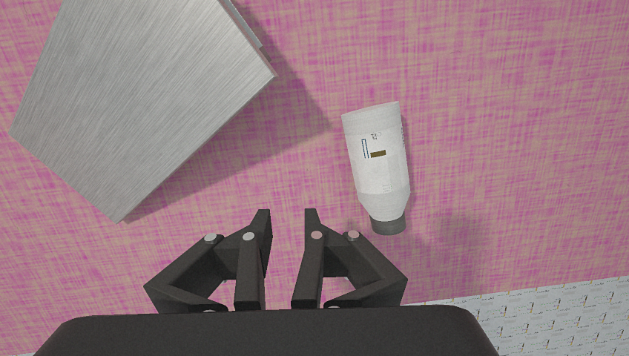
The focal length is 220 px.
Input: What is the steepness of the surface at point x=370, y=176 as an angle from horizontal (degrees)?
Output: About 35 degrees
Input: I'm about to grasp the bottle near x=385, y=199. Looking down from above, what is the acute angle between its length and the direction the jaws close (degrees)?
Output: About 76 degrees
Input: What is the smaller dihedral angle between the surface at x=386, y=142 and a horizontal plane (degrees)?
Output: About 5 degrees
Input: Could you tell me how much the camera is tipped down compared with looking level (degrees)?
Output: About 73 degrees
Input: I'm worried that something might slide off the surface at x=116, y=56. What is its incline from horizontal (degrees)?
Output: About 16 degrees
